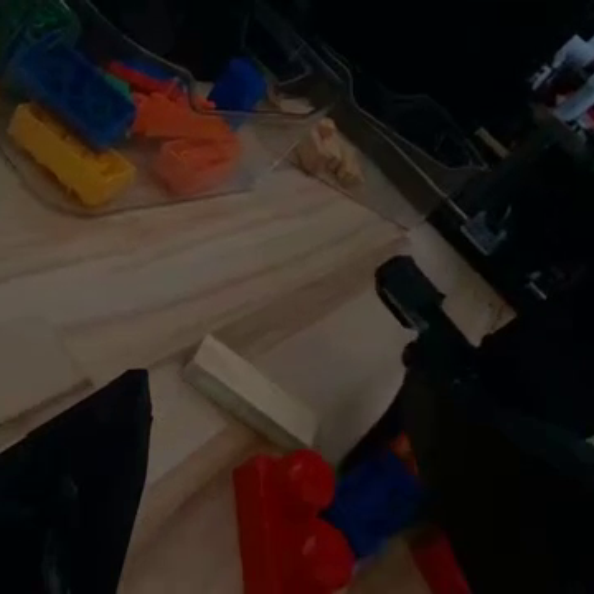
Query: Looking at the blue block near column 61, row 81, how wide is it?
A) 34 millimetres
B) 16 millimetres
Result: A) 34 millimetres
Query: How long is the blue block near column 61, row 81 please?
A) 75 millimetres
B) 140 millimetres
Result: A) 75 millimetres
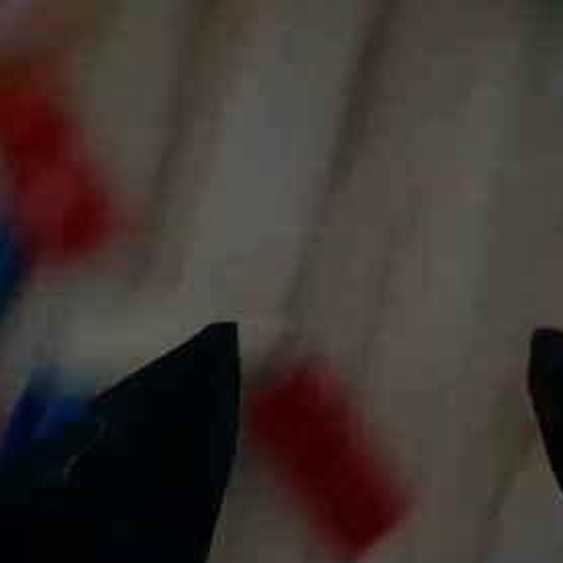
Query: Looking at the red block near column 304, row 425, how wide is it?
A) 34 millimetres
B) 19 millimetres
C) 61 millimetres
Result: A) 34 millimetres
Query: How long is the red block near column 304, row 425 please?
A) 145 millimetres
B) 301 millimetres
C) 622 millimetres
D) 70 millimetres
Result: D) 70 millimetres
